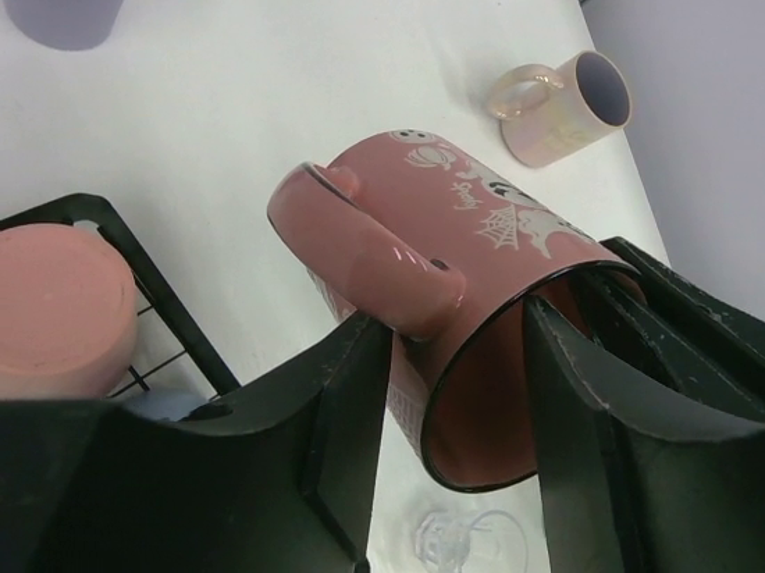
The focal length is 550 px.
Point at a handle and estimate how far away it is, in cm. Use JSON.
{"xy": [383, 270], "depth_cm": 12.9}
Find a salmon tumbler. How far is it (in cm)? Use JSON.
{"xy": [56, 296], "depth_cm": 20.8}
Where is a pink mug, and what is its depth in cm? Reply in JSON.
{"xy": [459, 203], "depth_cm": 16.4}
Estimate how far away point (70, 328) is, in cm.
20.8
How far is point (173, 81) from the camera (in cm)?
41.0
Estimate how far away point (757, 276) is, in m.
0.705
